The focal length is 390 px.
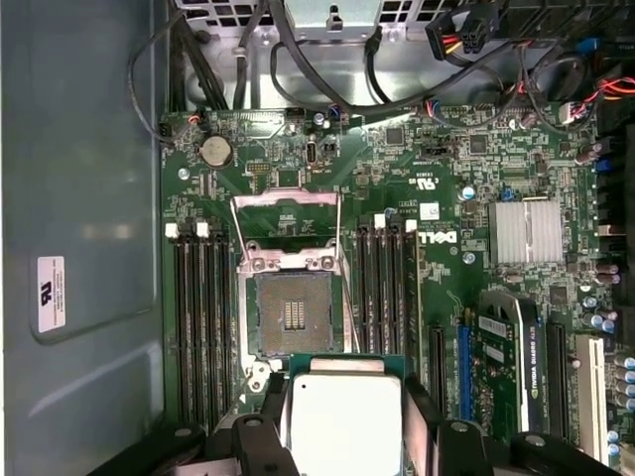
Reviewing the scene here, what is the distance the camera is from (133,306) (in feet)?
0.761

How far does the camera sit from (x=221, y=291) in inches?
10.41

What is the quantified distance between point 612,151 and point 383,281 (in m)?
0.176

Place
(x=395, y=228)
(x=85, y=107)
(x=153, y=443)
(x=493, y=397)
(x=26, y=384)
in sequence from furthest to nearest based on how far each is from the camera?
(x=395, y=228), (x=493, y=397), (x=85, y=107), (x=26, y=384), (x=153, y=443)

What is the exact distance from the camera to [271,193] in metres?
0.210

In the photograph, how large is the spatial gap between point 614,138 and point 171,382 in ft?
1.116

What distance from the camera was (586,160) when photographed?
0.264 metres

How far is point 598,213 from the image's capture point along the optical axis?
0.880ft

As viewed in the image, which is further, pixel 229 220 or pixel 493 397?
pixel 229 220

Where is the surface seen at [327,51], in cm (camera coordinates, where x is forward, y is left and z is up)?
(28.8, -0.9, 14.3)

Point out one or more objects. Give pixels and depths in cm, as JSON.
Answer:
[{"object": "cpu", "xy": [342, 421], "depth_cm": 14.5}, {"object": "cover", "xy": [266, 199], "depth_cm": 21.3}]

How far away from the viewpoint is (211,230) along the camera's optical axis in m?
0.258

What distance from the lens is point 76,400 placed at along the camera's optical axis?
0.576ft

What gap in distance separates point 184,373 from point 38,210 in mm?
151

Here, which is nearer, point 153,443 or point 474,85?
point 153,443

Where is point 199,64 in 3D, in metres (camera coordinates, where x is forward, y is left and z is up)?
(0.279, 0.083, 0.129)

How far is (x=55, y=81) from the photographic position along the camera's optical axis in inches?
6.42

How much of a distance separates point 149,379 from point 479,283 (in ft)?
0.757
